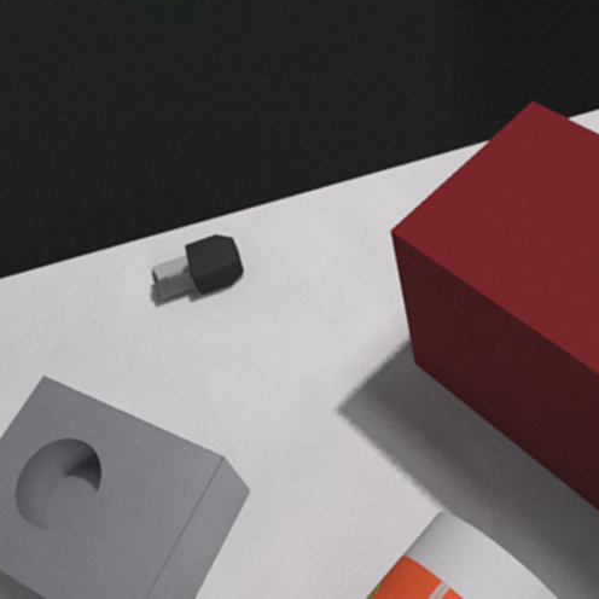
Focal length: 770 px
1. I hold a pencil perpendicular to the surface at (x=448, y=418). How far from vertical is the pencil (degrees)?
0
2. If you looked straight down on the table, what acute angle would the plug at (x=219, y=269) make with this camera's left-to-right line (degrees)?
15
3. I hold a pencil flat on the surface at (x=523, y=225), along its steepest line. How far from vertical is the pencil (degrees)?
90
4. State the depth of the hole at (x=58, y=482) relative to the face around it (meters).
0.021
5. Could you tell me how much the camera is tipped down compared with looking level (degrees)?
56
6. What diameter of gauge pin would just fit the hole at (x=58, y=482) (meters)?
0.028
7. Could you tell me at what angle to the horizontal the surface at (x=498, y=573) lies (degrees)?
5
